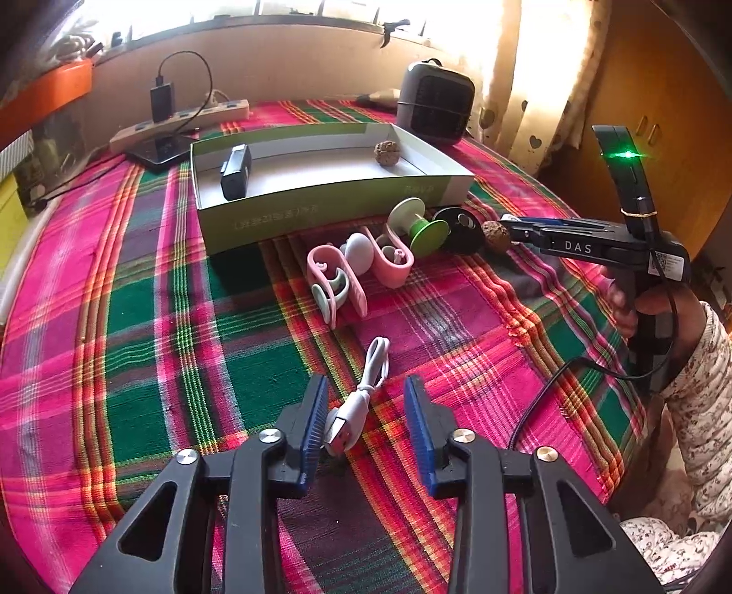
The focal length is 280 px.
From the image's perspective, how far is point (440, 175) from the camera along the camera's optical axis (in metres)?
0.214

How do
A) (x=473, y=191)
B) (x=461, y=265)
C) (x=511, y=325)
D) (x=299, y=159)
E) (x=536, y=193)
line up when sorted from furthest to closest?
(x=536, y=193) → (x=473, y=191) → (x=299, y=159) → (x=461, y=265) → (x=511, y=325)

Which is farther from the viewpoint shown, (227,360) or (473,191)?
(473,191)

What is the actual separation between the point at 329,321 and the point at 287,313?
2.6 cm

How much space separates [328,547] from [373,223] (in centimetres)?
20.9

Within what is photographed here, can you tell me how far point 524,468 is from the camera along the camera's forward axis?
0.208 ft

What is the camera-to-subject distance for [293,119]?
0.374m

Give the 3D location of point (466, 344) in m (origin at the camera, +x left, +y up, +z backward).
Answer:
(-0.059, -0.020, -0.157)

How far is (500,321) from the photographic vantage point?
173mm

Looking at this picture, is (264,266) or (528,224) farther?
(528,224)

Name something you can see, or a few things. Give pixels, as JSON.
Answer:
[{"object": "white USB cable", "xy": [362, 395]}]

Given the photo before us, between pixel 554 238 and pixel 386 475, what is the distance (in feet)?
0.599

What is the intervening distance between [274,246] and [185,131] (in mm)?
359

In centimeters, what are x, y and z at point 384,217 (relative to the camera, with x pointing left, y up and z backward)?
(-1.6, 7.6, -21.9)

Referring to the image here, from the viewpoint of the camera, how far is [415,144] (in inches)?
11.12

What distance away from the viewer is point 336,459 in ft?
0.354

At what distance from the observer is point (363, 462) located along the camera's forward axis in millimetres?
109

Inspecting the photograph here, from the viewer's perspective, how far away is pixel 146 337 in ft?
0.398
